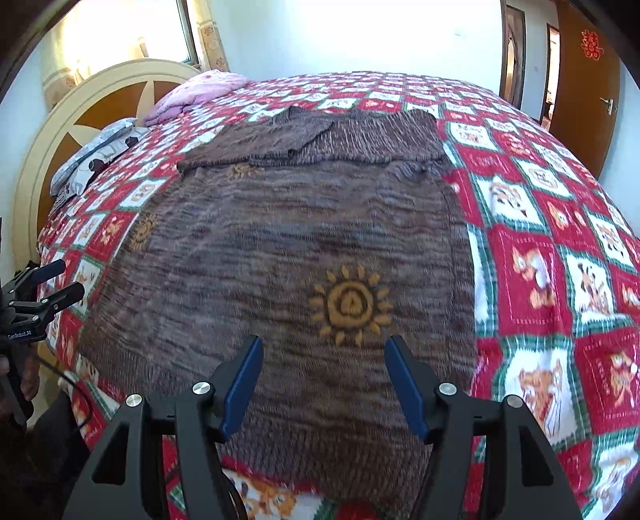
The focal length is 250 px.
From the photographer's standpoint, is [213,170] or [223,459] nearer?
[223,459]

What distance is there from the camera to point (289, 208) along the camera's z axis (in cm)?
22.2

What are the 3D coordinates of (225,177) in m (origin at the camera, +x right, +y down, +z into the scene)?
(-0.124, -0.125, 0.278)

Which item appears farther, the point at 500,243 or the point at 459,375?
the point at 500,243

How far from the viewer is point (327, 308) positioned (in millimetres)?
175

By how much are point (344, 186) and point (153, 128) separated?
1.324m

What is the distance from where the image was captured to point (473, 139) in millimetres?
306

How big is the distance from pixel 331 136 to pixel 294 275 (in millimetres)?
232

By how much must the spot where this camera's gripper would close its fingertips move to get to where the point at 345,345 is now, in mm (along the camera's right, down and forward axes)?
(14, 10, 30)

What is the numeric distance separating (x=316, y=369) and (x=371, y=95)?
0.641 metres

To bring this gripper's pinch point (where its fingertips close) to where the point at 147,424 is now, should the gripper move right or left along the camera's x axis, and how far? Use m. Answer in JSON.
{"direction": "left", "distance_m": 0.056}

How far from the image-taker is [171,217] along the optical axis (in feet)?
0.818

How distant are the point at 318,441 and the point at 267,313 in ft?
0.322

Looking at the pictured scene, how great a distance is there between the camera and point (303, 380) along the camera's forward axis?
0.497ft

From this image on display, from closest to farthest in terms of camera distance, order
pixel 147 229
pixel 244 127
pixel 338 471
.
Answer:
pixel 338 471, pixel 147 229, pixel 244 127

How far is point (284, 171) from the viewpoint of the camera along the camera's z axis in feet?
0.886

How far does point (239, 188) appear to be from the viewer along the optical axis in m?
0.253

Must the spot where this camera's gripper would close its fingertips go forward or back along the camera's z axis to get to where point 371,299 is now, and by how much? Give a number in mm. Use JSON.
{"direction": "forward", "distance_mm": 42}

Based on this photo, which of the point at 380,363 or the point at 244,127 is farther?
the point at 244,127

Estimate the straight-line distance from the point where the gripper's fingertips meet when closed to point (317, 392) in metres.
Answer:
0.043

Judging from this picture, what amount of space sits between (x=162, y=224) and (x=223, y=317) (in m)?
0.162

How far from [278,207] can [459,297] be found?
0.176m

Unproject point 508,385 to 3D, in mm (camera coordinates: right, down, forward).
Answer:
(134, 79, 125)

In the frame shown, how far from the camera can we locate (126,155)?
627 mm

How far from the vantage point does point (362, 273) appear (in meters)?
0.182

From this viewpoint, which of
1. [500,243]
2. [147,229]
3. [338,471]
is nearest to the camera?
[338,471]

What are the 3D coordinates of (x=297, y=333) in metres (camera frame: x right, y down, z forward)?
(-0.018, 0.041, 0.169)
